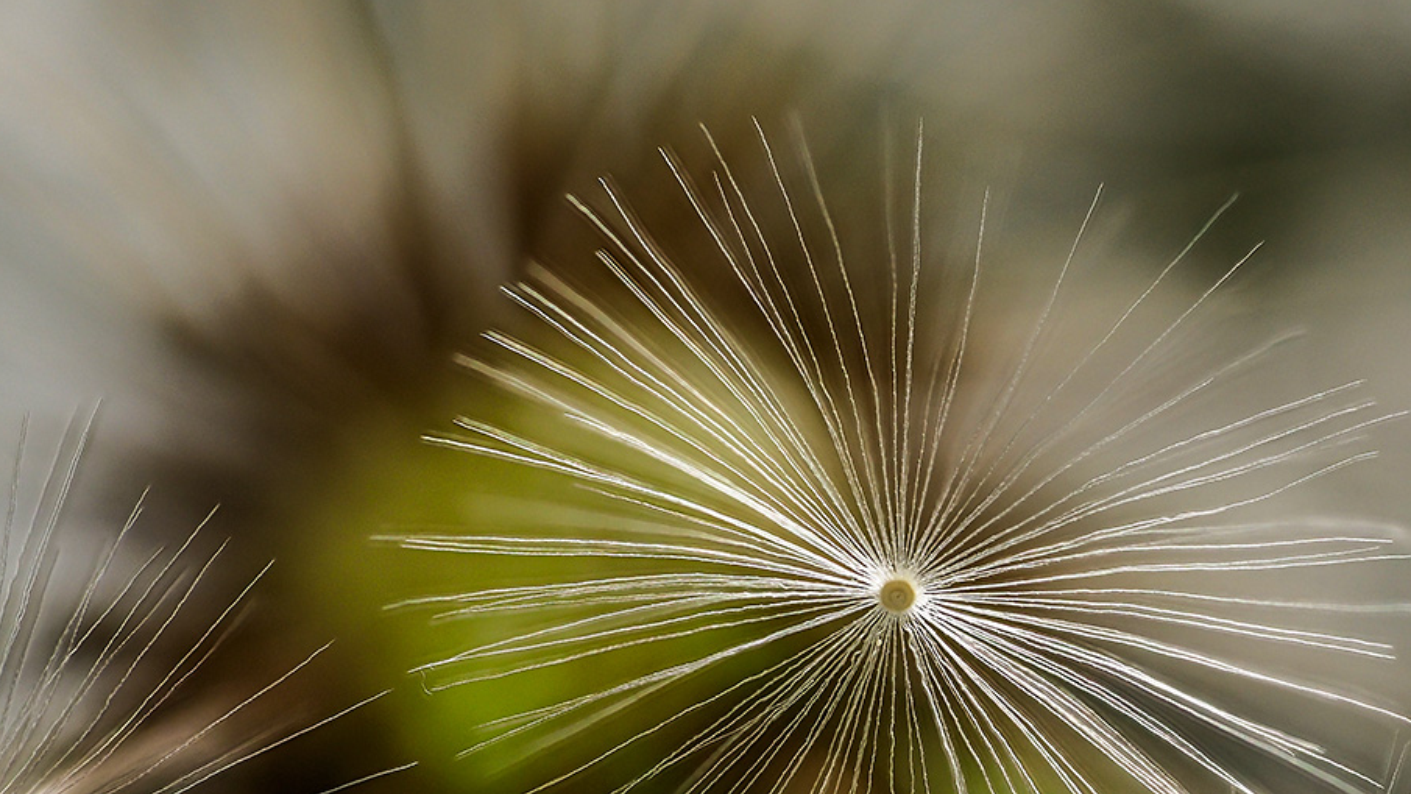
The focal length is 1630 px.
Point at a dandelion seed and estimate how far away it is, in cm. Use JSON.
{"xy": [894, 577], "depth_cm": 1.8}
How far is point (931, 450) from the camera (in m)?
0.019
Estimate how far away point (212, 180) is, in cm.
2.1
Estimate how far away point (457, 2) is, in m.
0.021
